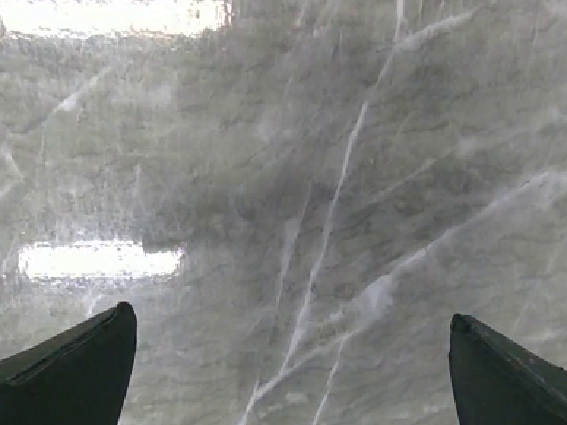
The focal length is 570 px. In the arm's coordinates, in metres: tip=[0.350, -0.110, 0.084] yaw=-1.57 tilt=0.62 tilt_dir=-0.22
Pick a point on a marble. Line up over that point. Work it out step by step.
Marble: pixel (307, 129)
Going straight down, the gripper lands at: (271, 250)
Offset right in the picture ≈ 0.013 m
Offset up in the picture ≈ 0.046 m
Picture right, in the arm's axes = (cos(yaw), sin(yaw)) = (cos(-1.57), sin(-1.57)) = (0.001, -1.000)
Picture up, in the arm's axes = (-sin(yaw), cos(yaw)) = (1.000, 0.001)
Move = offset right · picture right + offset up · picture up = 0.013 · (0.001, -1.000) + 0.046 · (1.000, 0.001) = (0.046, -0.013) m
Goal = tip + move = (0.350, -0.110) + (0.046, -0.013) = (0.396, -0.123) m
Distance to move = √(0.046² + (-0.013)²) = 0.048 m
Already lined up (within 0.02 m)? 0.048 ≥ 0.02, so no
